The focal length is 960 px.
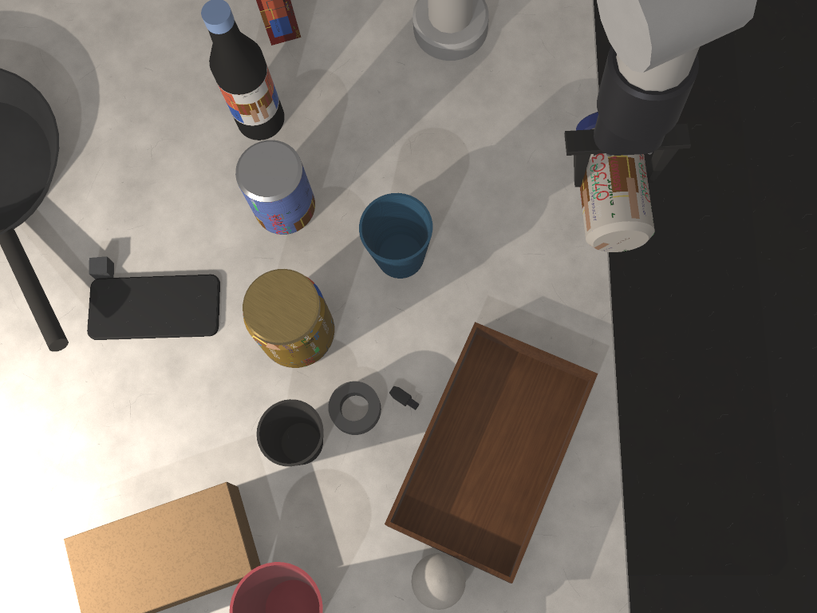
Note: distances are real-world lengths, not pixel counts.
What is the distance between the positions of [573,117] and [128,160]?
54.9cm

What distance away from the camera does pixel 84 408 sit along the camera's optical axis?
1.095 meters

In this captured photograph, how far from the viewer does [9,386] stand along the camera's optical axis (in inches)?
43.56

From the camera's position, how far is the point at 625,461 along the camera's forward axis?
5.683ft

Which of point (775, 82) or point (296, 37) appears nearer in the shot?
point (296, 37)

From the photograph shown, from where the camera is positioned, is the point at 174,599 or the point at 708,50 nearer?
the point at 174,599

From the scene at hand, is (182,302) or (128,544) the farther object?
(182,302)

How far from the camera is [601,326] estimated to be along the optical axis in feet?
3.587

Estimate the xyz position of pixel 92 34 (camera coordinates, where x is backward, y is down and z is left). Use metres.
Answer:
(-1.231, -0.350, 0.407)

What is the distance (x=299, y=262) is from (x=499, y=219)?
9.52 inches

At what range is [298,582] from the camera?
1027mm

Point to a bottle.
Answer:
(242,74)

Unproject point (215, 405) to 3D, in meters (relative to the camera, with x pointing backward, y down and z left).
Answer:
(-1.089, 0.113, 0.220)

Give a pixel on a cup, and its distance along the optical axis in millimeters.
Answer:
[290, 433], 1072 millimeters

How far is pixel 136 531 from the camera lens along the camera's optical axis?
99.8 centimetres

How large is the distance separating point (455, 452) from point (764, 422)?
0.907m

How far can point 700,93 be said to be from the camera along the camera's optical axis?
192.7 centimetres

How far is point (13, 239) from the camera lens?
1109mm

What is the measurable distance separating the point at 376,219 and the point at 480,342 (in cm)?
18.2
